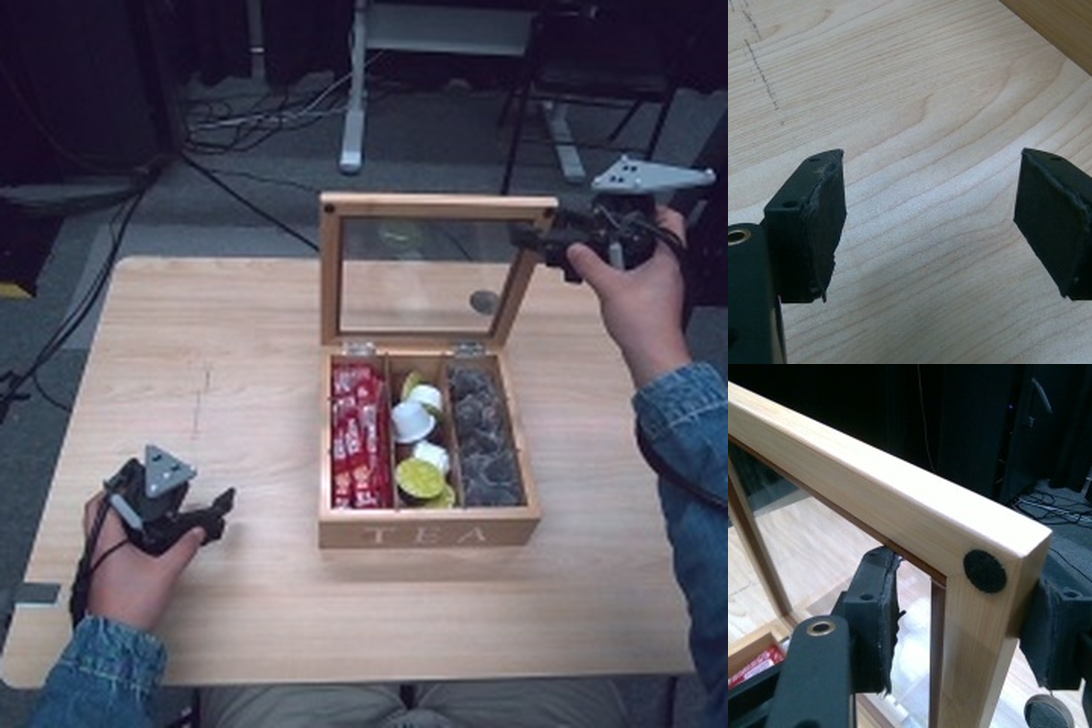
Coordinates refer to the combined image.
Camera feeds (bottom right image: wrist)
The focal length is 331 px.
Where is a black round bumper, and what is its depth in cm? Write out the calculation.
Pixel: (983, 570)
Edge pixels: (966, 554), (1002, 589)
Size in pixels = √((1002 - 966)² + (589 - 554)²) = 50 px
Physical size ≈ 1.1 cm
Depth = focal length · physical size / size in pixels = 331 · 1.1 / 50 = 7.3 cm
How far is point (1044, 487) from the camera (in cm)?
204.8
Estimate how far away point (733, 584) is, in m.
0.459
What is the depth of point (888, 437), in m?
1.488
